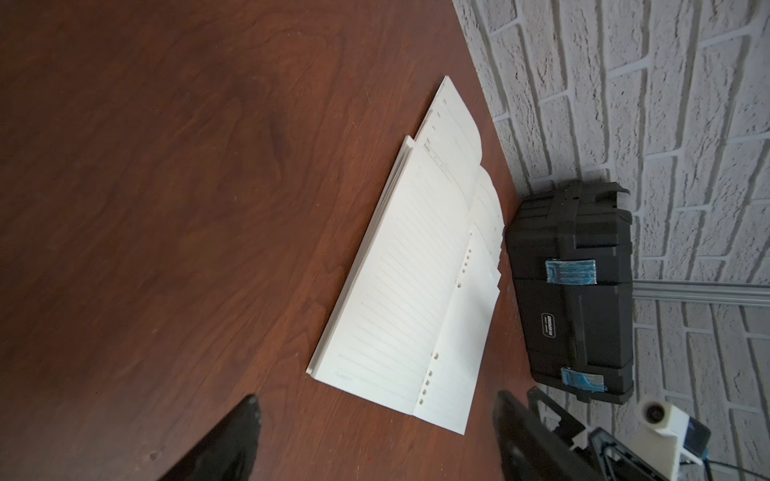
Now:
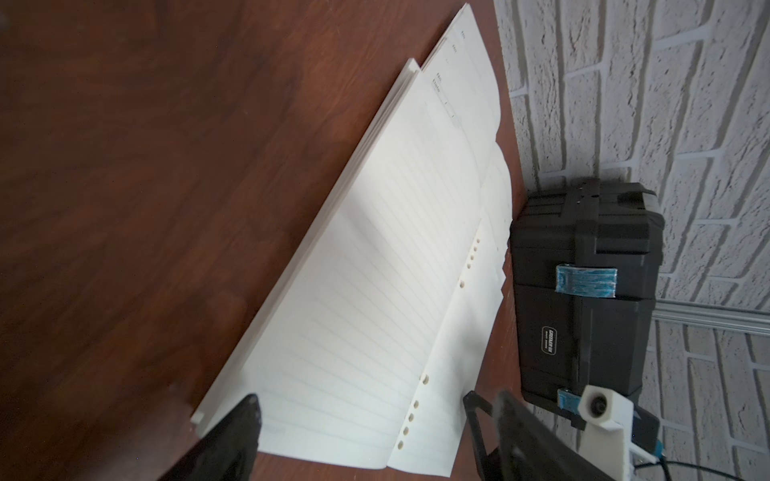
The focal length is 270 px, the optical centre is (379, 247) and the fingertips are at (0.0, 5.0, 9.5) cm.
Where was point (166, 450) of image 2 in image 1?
[296, 386]
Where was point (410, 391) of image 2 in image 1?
[425, 363]
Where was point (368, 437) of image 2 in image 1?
[400, 391]
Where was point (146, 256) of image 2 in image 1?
[283, 290]
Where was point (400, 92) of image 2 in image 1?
[402, 165]
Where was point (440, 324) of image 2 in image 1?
[444, 316]
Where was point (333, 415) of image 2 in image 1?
[377, 374]
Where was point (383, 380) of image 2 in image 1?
[406, 354]
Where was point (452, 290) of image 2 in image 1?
[451, 291]
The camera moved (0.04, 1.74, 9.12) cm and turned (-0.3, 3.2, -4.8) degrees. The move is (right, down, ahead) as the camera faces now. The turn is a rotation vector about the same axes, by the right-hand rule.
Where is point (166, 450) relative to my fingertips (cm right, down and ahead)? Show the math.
Same point in image 1: (296, 386)
Lens distortion: small
With the camera's turn undone = (296, 386) rotated by (0.3, -3.2, 4.8) degrees = (268, 379)
Parallax in x = 268 - 166 = 102 px
Pixels from centre = 268 - 379 = -111 px
Depth = (focal length · move right - pixels from centre · move ahead) / parallax = (270 · 0.04 - (-111) · 9.12) / 102 = (10.8 - (-1012.32)) / 102 = 1023.12 / 102 = 10.0 cm
Right of the camera ≈ -7.9 cm
Down from the camera ≈ 7.1 cm
Offset = (right, down, depth) - fingertips = (-7.9, 7.1, 10.0) - (0.0, 5.0, 9.5) = (-7.9, 2.1, 0.5) cm
Between the fingers? no
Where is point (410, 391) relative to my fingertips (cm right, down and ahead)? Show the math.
Same point in image 1: (425, 363)
Lens distortion: small
With the camera's turn undone = (425, 363) rotated by (0.3, -3.2, 4.8) degrees = (400, 363)
Parallax in y = 363 - 391 = -28 px
Pixels from centre = 363 - 247 = 116 px
Depth = (focal length · move down - pixels from centre · move ahead) / parallax = (270 · 1.74 - 116 · 9.12) / (-28) = (469.8 - 1057.92) / (-28) = -588.12 / (-28) = 21.0 cm
Right of the camera ≈ 2.4 cm
Down from the camera ≈ 10.5 cm
Offset = (right, down, depth) - fingertips = (2.4, 10.5, 21.0) - (0.0, 5.0, 9.5) = (2.4, 5.5, 11.5) cm
Between the fingers? no
